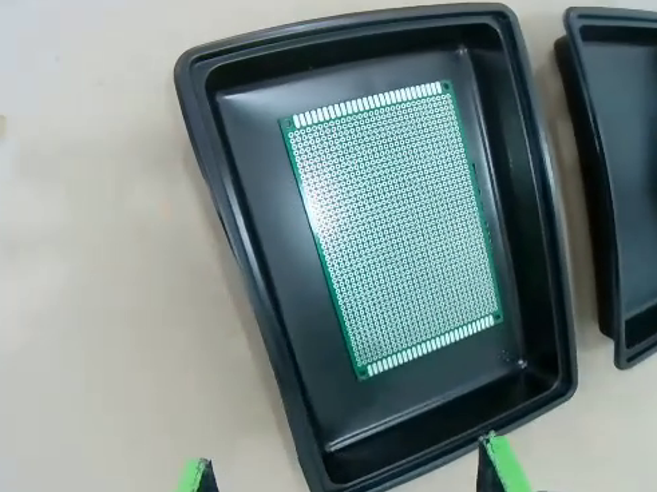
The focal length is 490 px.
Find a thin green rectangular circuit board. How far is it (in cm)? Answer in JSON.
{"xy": [382, 166], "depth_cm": 19.8}
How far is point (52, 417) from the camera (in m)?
0.178
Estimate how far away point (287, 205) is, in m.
0.188
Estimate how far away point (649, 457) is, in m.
0.316
